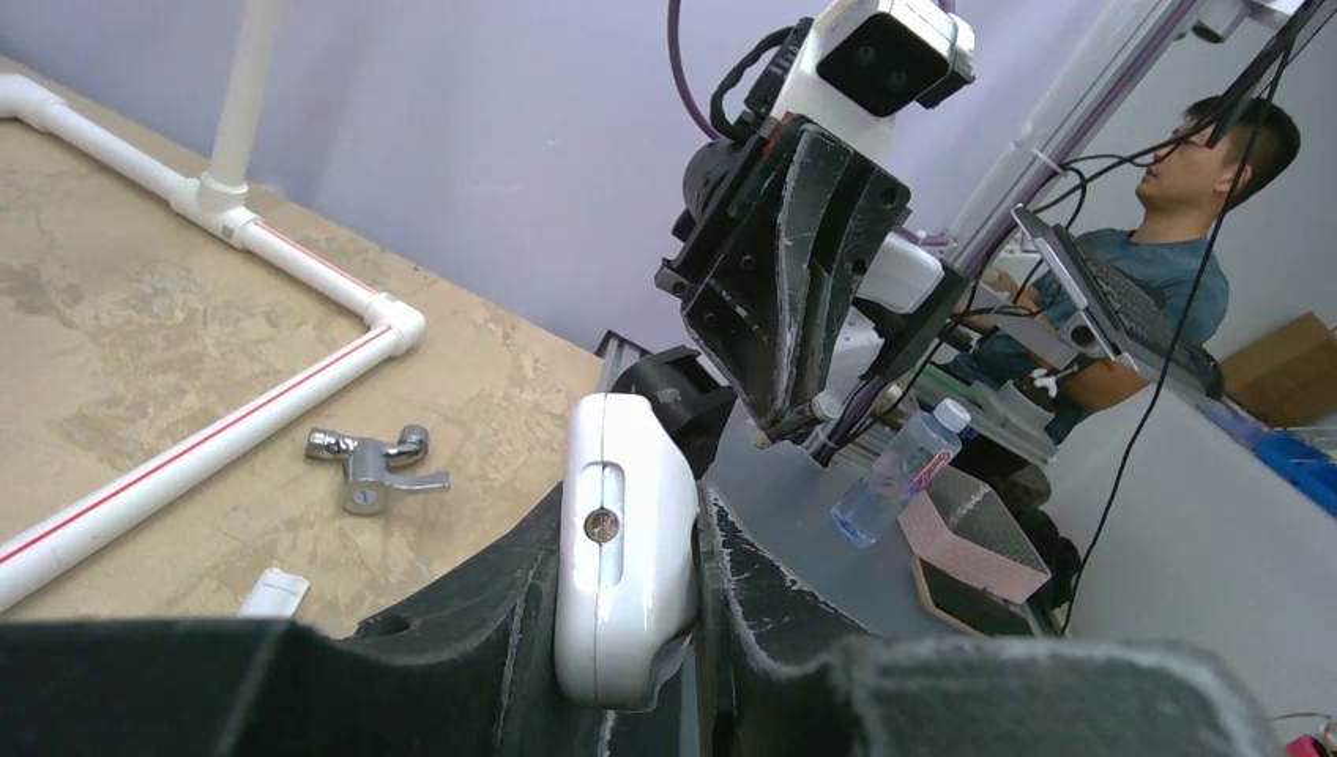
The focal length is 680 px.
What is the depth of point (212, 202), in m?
0.564
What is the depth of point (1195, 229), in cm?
140.2
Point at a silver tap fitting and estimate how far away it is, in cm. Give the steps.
Position in the image: (369, 458)
Edges: (377, 440), (379, 511)
Span in pixels = √((379 - 377)² + (511 - 440)²) = 71 px
True span ≈ 4.8 cm
Distance = focal length · true span / span in pixels = 680 · 4.8 / 71 = 46.0 cm
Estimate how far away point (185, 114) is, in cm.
71.4
